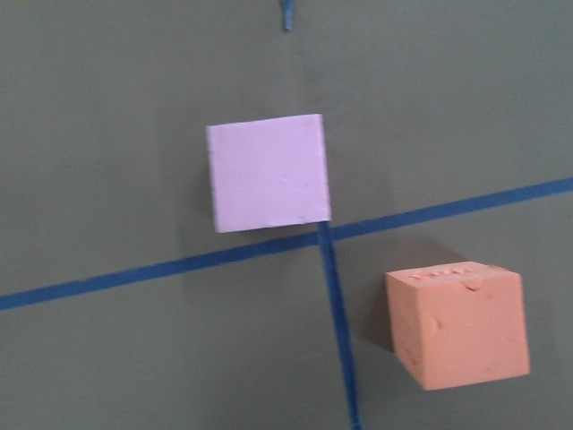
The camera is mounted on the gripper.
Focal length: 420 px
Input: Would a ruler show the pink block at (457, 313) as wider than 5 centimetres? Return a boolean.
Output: True
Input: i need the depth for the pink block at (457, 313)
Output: 23.3 centimetres
